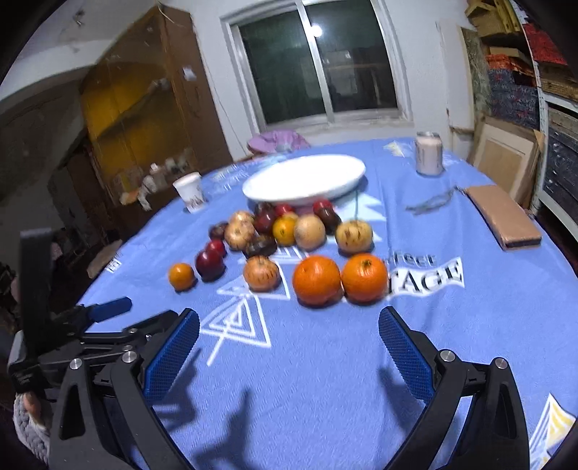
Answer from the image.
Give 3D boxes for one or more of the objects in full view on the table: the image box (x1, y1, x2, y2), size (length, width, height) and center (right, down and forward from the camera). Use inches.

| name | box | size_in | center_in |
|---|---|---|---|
| orange fruit | [341, 253, 388, 303] | [1.6, 1.2, 1.3] | [2.7, 1.7, 7.5] |
| orange fruit | [292, 255, 342, 306] | [1.7, 1.3, 1.4] | [1.0, 1.8, 8.0] |

